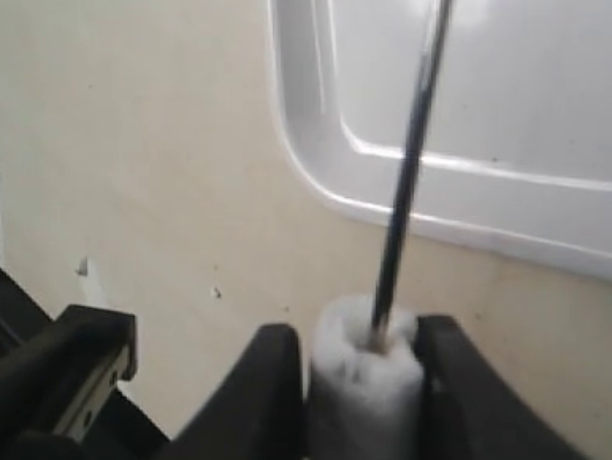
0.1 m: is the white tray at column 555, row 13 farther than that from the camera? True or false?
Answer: true
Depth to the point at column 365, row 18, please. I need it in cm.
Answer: Approximately 20.7 cm.
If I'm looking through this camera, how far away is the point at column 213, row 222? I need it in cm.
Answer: The depth is 28.8 cm.
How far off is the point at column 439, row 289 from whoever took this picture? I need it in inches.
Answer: 8.4 in from the camera.
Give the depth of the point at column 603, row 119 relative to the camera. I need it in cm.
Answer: Estimated at 16.3 cm.
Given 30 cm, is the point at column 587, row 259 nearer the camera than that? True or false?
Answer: true
